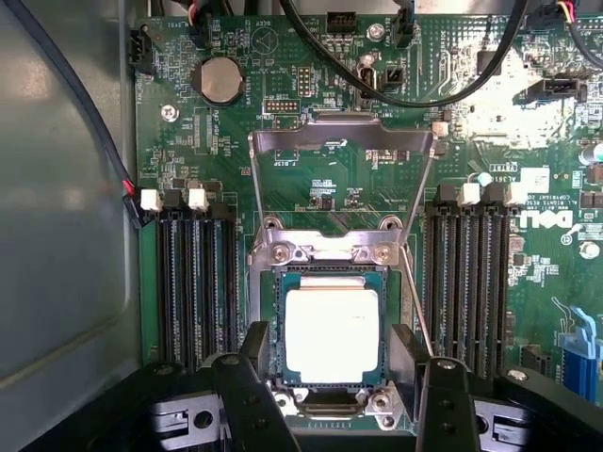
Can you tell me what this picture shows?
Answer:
It shows a green computer motherboard inside a metal case, with a processor in its open socket and black gripper parts at the bottom edge.
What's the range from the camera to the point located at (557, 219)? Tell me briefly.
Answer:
The depth is 17.2 cm.
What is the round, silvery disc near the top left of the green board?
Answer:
It looks like a coin cell battery.
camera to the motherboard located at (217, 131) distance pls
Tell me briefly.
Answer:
Around 17.3 cm.
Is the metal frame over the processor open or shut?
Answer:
It is open, swung up away from the processor.
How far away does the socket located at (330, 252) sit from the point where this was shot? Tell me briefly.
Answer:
Close to 16.8 cm.
